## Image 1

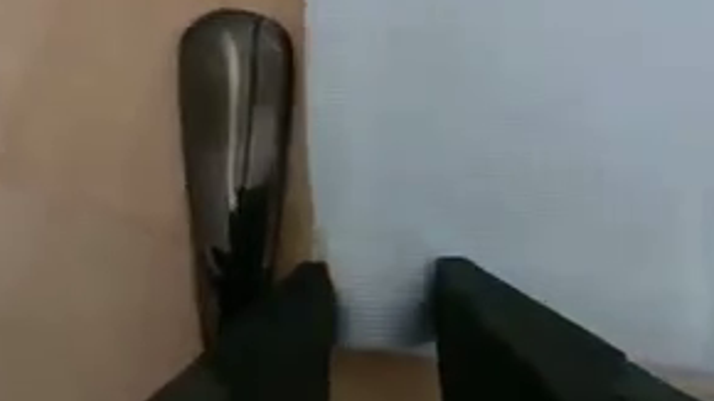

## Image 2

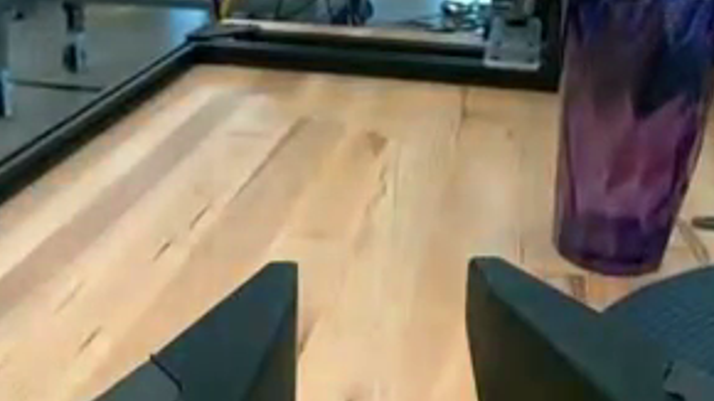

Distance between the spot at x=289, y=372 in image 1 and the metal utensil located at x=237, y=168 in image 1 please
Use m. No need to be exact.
0.04
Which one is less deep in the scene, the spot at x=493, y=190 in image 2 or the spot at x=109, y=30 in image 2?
spot at x=493, y=190 in image 2
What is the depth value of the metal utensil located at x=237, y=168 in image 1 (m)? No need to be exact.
0.11
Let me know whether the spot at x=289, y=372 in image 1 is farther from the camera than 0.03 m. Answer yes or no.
yes
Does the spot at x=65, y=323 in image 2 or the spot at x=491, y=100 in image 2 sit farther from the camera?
spot at x=491, y=100 in image 2
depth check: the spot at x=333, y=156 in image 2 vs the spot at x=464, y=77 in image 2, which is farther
spot at x=464, y=77 in image 2
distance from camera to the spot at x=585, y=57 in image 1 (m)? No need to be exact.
0.12
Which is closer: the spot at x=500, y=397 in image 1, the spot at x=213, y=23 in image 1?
spot at x=500, y=397 in image 1
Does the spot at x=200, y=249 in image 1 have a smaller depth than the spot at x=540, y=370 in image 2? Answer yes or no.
no
